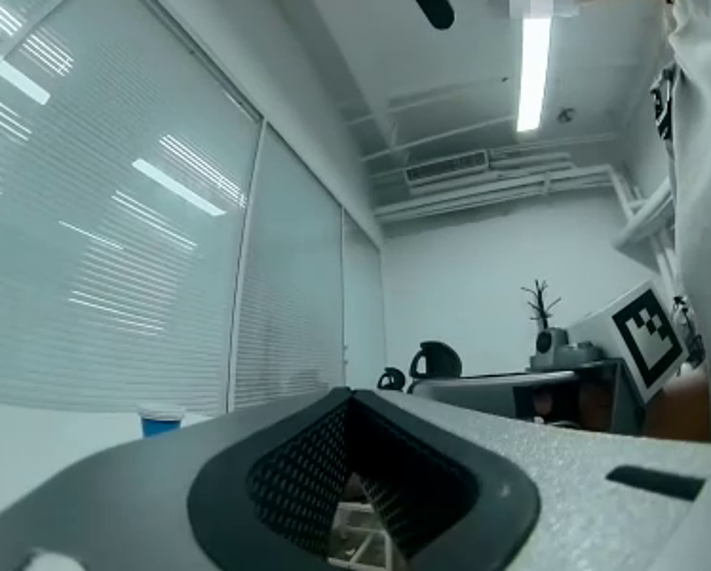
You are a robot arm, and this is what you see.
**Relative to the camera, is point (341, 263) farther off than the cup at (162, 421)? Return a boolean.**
True

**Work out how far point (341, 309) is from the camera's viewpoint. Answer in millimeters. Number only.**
2165

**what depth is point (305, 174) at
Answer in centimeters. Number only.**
187.2

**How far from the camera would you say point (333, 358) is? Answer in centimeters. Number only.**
195.4

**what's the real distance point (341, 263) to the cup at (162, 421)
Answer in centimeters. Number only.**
193.7

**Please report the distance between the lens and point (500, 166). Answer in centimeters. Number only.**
289.7

